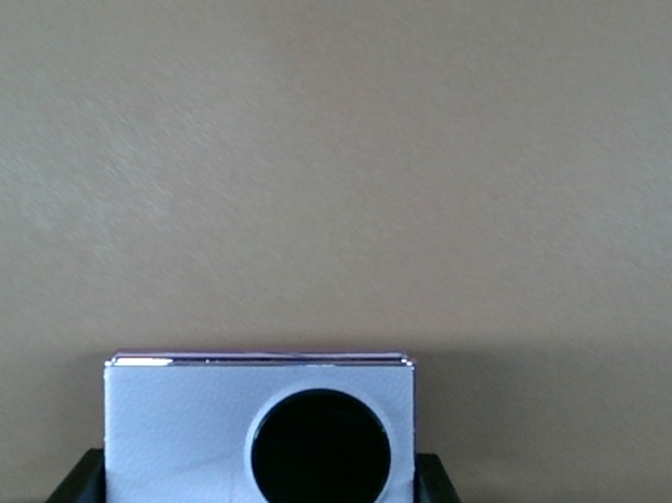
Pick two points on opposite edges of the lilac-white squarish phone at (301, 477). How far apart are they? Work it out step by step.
True span ≈ 7.0 cm
Endpoints: (107, 477), (413, 477)
Span in pixels = 413 − 107 = 306 px
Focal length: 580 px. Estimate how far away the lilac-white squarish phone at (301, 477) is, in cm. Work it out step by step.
Distance = focal length × true span ÷ span in pixels = 580 × 7.0 ÷ 306 = 13.3 cm
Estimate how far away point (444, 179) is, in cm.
16.6
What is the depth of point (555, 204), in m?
0.168
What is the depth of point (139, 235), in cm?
15.9
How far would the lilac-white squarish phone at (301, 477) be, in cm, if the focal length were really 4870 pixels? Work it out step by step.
Distance = focal length × true span ÷ span in pixels = 4870 × 7.0 ÷ 306 = 111.4 cm
